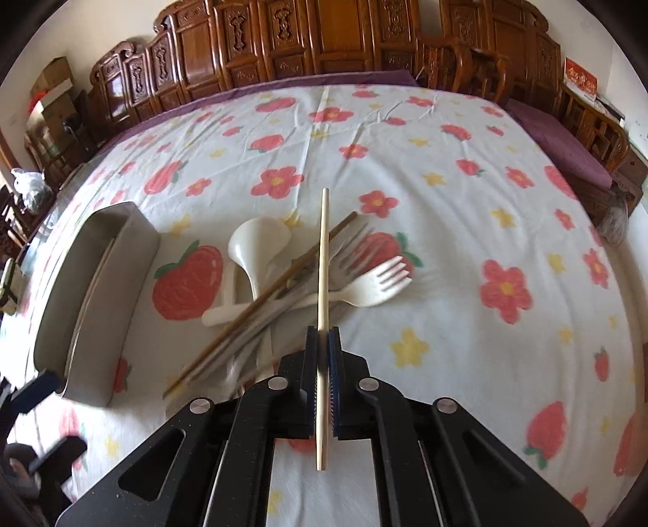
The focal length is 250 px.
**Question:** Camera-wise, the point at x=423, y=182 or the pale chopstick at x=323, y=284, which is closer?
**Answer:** pale chopstick at x=323, y=284

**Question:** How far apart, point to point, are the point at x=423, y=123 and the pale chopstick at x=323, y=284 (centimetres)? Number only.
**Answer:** 31.8

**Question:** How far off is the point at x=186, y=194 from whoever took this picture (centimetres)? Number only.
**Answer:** 27.0

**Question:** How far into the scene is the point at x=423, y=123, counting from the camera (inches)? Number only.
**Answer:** 12.0

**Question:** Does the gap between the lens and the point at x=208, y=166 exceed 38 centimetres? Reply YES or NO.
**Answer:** NO

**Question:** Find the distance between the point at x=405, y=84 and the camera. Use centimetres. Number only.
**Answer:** 68.5

